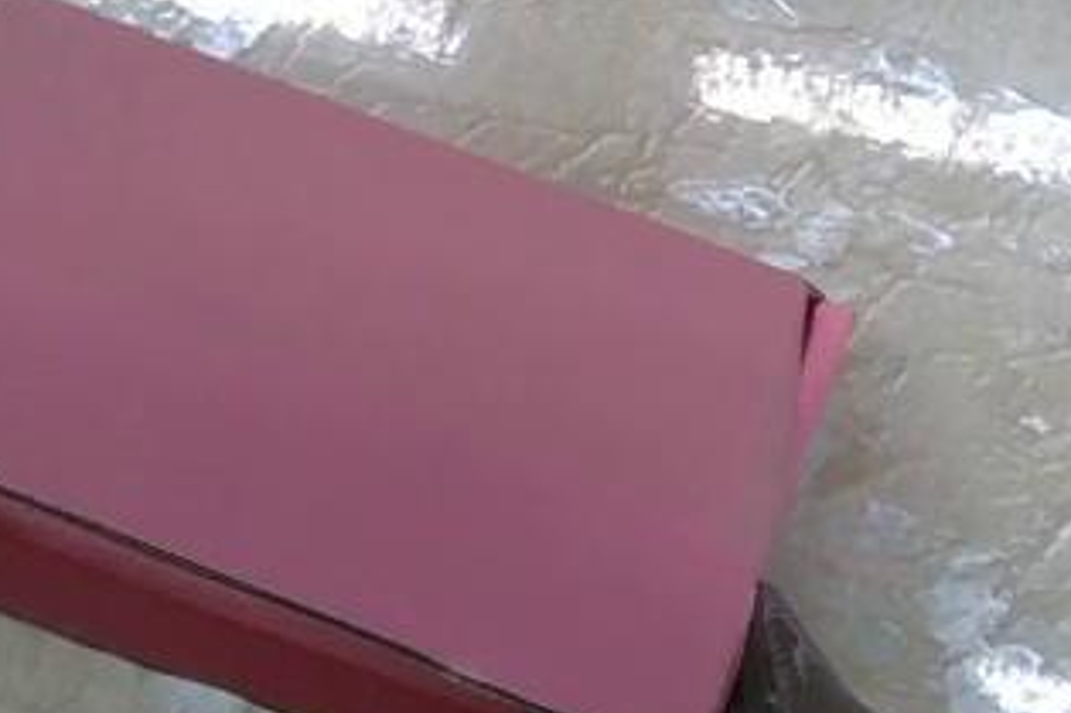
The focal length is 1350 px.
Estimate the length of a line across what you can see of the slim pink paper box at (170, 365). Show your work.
True size ~ 8.9 cm
Edges: (72, 637), (274, 83)
Apparent size = sqrt((274 - 72)**2 + (637 - 83)**2) = 590 px
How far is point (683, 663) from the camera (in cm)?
11.0
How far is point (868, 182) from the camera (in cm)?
20.9
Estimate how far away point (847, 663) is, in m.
0.114
